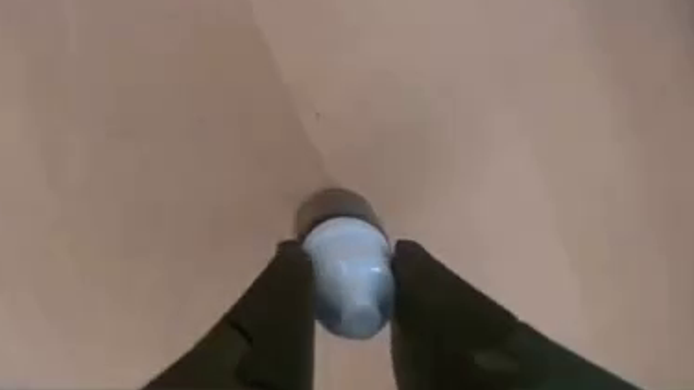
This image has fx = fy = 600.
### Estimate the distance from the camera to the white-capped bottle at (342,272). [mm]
97 mm

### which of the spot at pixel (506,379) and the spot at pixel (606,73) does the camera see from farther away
the spot at pixel (606,73)

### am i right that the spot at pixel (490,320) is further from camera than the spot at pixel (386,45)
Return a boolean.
false

